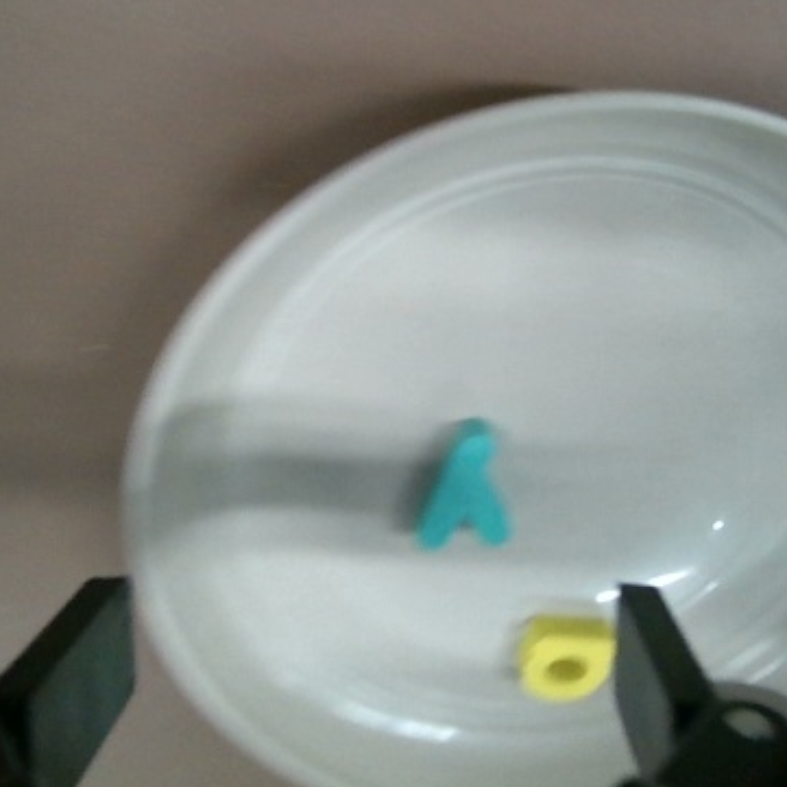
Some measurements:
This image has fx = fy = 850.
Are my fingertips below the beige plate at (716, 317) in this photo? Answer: yes
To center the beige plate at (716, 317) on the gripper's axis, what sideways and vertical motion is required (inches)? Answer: 3.0 inches to the right, 2.0 inches up
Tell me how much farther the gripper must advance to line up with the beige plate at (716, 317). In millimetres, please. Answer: 37 millimetres
